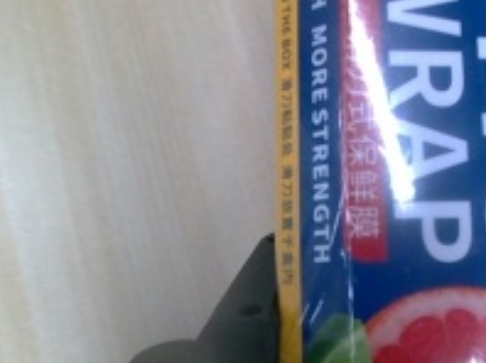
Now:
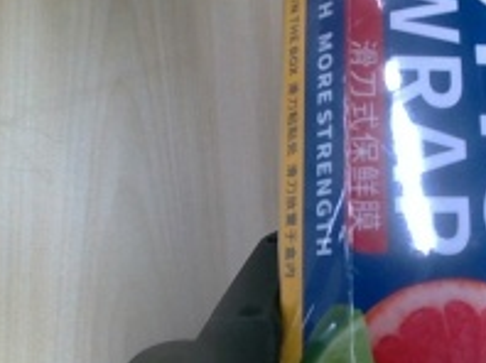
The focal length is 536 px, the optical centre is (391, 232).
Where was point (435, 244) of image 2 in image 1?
moved
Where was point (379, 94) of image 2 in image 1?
moved
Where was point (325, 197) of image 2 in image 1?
moved
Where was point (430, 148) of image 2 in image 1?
moved
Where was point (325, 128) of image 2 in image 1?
moved
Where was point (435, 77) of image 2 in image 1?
moved
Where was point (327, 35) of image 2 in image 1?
moved
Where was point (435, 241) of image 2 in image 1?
moved
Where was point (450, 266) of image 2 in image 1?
moved
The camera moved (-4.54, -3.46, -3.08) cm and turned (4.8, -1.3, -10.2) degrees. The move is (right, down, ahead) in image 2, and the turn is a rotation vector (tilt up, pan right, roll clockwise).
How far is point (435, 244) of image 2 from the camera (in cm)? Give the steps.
In image 1: it moved, so can't triangulate
Depth by eye ≈ 6.2 cm
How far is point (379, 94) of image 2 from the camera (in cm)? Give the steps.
In image 1: it moved, so can't triangulate
Depth by eye ≈ 6.2 cm
